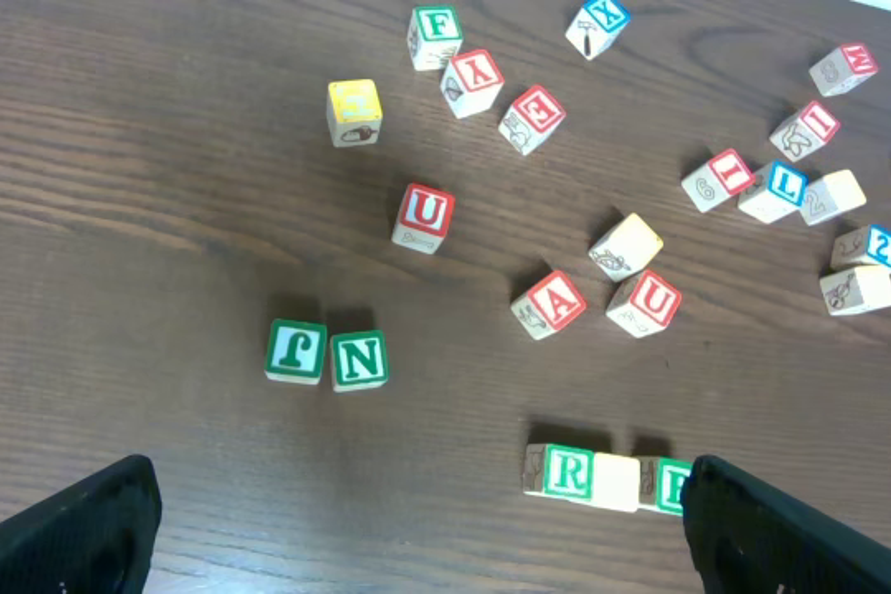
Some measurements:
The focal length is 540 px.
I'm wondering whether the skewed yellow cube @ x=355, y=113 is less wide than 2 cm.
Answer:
No.
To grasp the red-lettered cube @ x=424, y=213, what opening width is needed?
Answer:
3.0 cm.
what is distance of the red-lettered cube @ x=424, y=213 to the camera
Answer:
33.1 cm.
